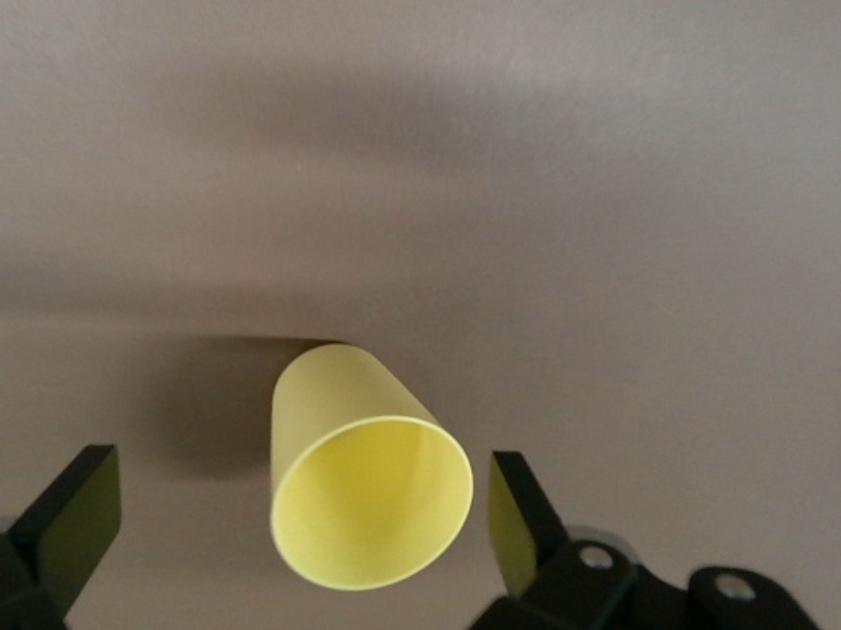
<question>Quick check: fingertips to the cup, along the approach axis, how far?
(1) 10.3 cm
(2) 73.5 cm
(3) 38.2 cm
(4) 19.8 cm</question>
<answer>(1)</answer>
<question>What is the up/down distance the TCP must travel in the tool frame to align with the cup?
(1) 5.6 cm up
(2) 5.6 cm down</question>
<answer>(2)</answer>
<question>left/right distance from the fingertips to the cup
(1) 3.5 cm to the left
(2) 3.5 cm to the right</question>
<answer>(2)</answer>
